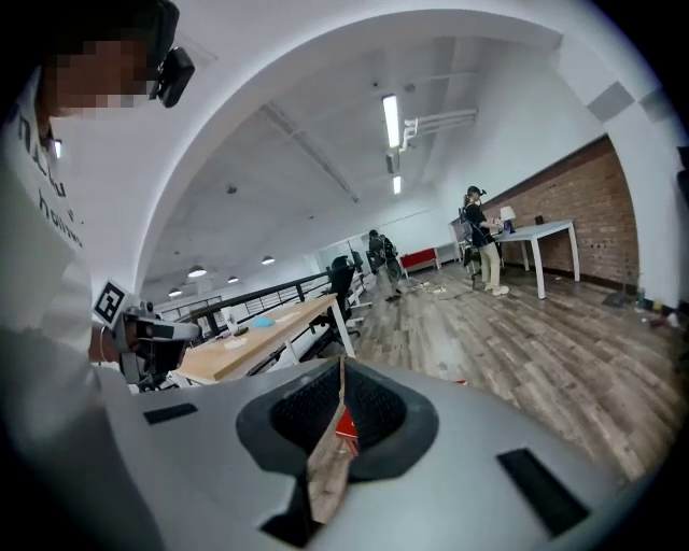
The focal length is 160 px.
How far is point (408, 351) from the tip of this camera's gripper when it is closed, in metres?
1.621

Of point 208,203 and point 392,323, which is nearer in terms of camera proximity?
point 392,323

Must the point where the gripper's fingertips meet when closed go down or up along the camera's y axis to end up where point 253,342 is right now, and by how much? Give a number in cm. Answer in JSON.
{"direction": "down", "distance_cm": 23.6}

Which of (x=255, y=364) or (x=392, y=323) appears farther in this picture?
(x=392, y=323)

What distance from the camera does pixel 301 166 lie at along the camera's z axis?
3106mm

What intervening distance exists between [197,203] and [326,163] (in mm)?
3109

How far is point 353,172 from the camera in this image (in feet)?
13.144

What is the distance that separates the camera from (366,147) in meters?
3.059

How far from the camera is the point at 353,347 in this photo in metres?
1.893

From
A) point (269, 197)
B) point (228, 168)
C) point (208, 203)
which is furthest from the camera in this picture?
point (269, 197)

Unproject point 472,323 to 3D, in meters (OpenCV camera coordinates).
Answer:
(1.369, 0.480, 1.427)

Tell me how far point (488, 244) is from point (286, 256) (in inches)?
225.20

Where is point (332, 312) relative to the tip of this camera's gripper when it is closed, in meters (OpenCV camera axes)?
(-0.111, 0.328, 1.659)

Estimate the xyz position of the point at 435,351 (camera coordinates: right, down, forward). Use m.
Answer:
(0.833, 0.660, 1.278)

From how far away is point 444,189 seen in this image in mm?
4221

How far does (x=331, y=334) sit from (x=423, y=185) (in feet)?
18.936

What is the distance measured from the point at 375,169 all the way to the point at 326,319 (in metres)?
4.302

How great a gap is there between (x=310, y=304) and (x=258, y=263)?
5434mm

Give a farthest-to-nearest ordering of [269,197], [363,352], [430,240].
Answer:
[430,240]
[269,197]
[363,352]

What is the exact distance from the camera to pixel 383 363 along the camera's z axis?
139.7 centimetres

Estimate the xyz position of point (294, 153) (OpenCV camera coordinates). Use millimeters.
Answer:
(-943, -2438, 2653)

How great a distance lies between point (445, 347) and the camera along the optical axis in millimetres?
1280

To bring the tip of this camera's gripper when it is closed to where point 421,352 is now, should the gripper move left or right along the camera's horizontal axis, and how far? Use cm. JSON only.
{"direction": "right", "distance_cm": 73.5}

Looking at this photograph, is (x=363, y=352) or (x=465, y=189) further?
(x=465, y=189)

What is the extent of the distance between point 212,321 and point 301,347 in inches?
49.42

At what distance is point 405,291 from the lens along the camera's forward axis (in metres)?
3.712

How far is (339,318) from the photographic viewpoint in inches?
58.48
